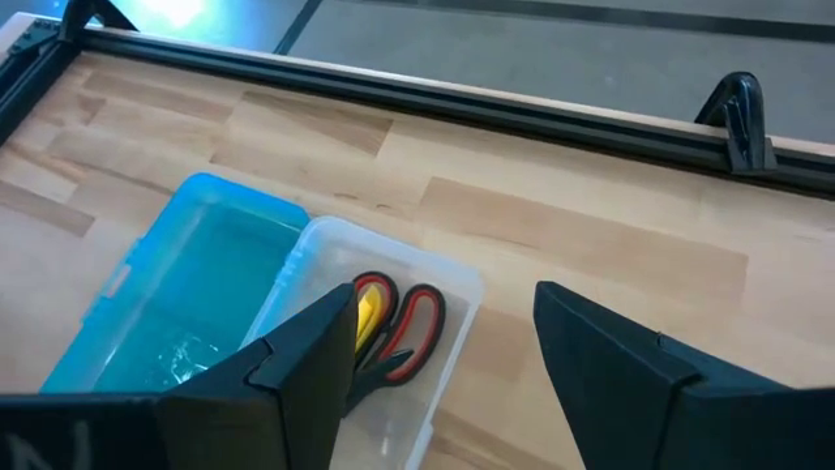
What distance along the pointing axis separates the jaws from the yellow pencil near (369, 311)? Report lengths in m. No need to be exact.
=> Along where the gripper points, the separation between its tips and the yellow pencil near (369, 311) is 0.15 m.
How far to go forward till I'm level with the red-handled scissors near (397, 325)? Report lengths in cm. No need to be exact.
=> Along the gripper's pointing direction, the red-handled scissors near (397, 325) lies ahead of the fingertips by 15 cm.
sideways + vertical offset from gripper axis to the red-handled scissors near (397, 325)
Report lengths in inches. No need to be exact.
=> To center the red-handled scissors near (397, 325) on the tool axis, the gripper moves 1 in left and 4 in down.
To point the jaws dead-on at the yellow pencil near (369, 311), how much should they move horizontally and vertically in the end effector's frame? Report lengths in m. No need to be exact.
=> To center the yellow pencil near (369, 311) on the tool axis, the gripper moves 0.04 m left and 0.09 m down.
